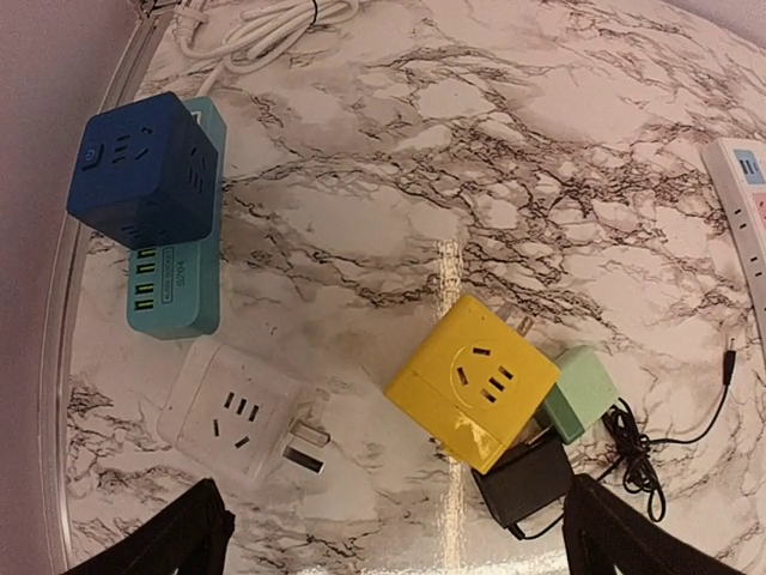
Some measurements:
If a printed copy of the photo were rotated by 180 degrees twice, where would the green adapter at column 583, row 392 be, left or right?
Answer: Right
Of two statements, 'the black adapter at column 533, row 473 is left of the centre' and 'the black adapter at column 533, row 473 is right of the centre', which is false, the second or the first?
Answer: The first
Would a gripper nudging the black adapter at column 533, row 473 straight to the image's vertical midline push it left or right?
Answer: Left
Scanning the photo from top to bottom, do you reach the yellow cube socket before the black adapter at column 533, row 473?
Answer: Yes
